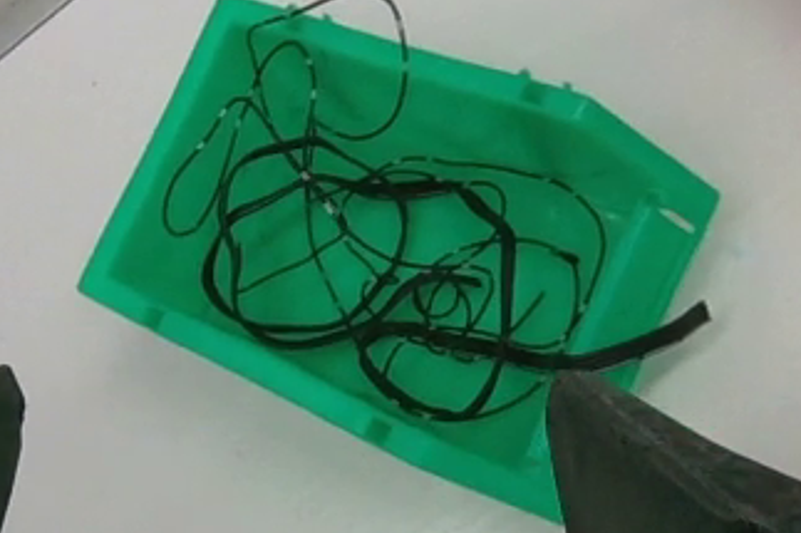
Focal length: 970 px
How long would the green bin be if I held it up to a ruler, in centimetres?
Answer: I make the green bin about 17.3 cm.
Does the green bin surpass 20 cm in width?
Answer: No.
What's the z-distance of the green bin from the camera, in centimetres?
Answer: Estimated at 33.2 cm.
